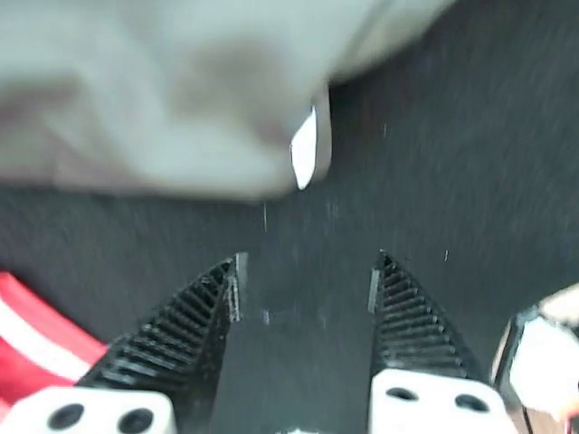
Find the distance between the point at 18,329 and the camera.
about 220 mm
Find the distance between the point at 282,375 and the camera.
about 289 mm
Find the distance between the point at 267,391 and the camera.
about 296 mm
